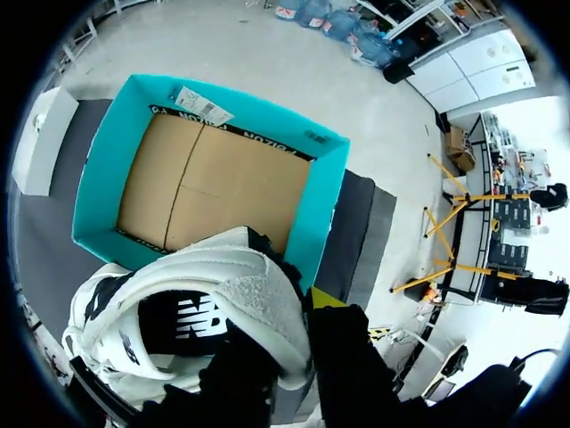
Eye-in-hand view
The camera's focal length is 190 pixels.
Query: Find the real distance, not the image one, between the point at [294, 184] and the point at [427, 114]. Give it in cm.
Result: Between the point at [294, 184] and the point at [427, 114], the distance is 255.5 cm.
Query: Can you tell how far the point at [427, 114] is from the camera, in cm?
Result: The camera is separated from the point at [427, 114] by 175.5 cm.
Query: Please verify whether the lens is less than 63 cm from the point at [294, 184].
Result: yes
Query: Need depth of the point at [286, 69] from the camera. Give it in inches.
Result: Along the camera's viewing axis, the point at [286, 69] is 45.0 in out.
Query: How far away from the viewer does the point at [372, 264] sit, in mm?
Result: The depth of the point at [372, 264] is 483 mm.
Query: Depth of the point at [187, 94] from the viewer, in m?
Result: The point at [187, 94] is at a depth of 0.210 m.
